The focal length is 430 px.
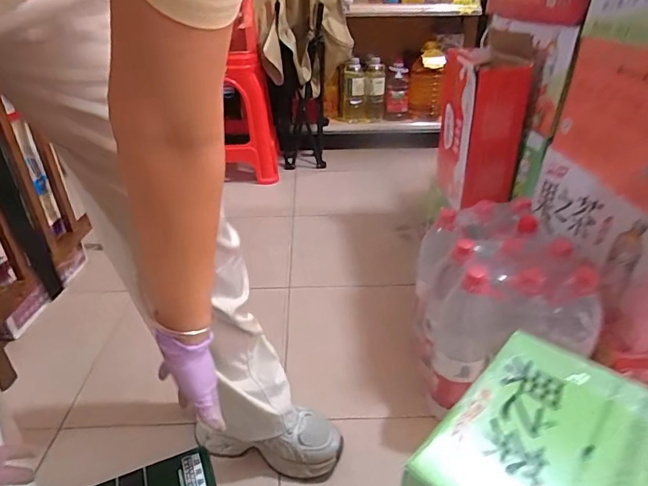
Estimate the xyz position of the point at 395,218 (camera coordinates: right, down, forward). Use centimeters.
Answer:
(25.7, -8.9, 155.5)

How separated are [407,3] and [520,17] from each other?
1160 mm

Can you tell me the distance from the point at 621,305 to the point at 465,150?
49.1 centimetres

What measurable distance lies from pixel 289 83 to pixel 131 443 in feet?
4.58

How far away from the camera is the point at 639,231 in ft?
2.25

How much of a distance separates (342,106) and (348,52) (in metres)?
0.43

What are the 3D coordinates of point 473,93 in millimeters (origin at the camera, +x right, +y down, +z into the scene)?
(334, -336, 974)

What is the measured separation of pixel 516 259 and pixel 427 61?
186.4cm

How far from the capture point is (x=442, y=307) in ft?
2.54

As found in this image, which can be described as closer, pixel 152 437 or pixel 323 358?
pixel 152 437

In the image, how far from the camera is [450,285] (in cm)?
75.1

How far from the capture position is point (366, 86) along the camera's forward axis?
2.18 m

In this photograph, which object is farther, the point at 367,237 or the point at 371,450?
the point at 367,237

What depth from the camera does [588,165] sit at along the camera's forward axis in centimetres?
85.6

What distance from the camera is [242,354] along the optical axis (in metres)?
0.68

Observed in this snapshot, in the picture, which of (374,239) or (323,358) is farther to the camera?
(374,239)

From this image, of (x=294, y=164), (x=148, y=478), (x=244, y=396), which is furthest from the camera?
(x=294, y=164)

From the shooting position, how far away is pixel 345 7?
1.96m

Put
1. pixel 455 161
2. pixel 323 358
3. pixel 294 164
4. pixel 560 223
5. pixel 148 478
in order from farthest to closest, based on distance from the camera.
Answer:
pixel 294 164, pixel 455 161, pixel 323 358, pixel 560 223, pixel 148 478

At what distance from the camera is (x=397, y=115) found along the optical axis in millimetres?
2317

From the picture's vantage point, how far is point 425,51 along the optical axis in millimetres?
2316

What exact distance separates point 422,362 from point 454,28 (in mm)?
2132

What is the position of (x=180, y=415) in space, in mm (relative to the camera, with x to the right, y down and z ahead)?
(-260, 313, 789)
